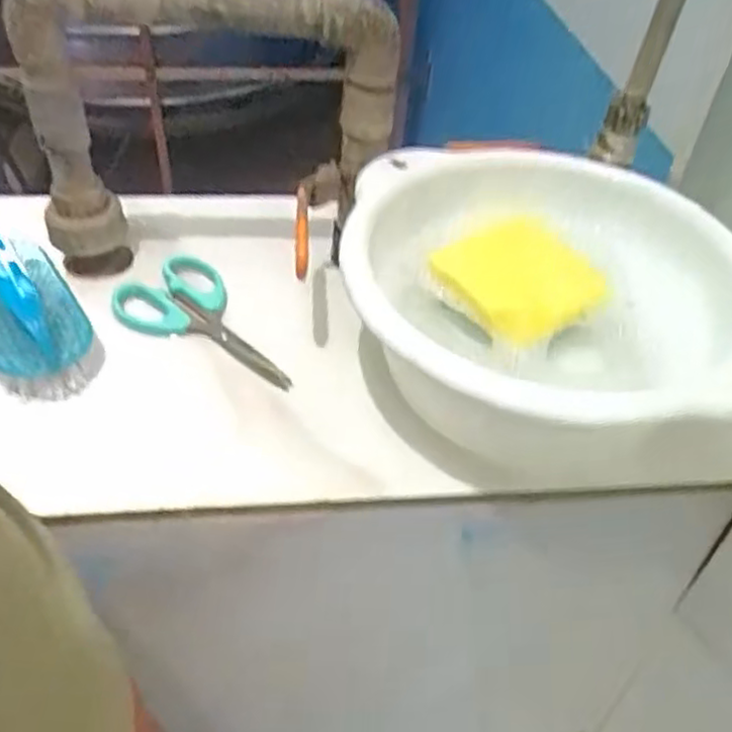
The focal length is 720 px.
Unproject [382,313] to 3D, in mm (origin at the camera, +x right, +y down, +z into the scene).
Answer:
(7, -23, 311)

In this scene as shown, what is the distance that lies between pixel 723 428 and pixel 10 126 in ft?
6.104

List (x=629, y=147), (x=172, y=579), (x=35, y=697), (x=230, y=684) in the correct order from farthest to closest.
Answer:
(x=230, y=684), (x=629, y=147), (x=172, y=579), (x=35, y=697)

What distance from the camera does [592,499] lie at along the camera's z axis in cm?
36.3

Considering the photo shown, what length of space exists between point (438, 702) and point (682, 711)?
7.51 inches

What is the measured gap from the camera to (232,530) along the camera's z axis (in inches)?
13.71

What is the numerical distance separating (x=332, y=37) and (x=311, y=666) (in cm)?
40.0

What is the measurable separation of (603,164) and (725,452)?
174 millimetres

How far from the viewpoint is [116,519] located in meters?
0.333

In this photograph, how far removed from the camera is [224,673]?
1.511 ft

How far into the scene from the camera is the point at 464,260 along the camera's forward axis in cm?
39.9

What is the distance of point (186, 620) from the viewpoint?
401mm

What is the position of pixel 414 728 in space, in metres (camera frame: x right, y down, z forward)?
(0.039, 0.293, 0.579)

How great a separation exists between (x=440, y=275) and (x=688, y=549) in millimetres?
205

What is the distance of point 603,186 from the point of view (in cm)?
41.3

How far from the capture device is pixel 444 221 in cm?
42.0

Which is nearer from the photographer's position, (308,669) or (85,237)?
(85,237)

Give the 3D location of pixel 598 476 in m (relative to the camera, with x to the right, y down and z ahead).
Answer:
(0.115, 0.055, 0.356)

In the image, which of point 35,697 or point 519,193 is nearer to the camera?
point 35,697

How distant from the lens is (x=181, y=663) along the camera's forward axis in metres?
0.426

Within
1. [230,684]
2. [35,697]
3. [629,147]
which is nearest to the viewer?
[35,697]

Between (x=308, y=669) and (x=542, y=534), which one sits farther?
(x=308, y=669)

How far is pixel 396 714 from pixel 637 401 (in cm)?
39.6
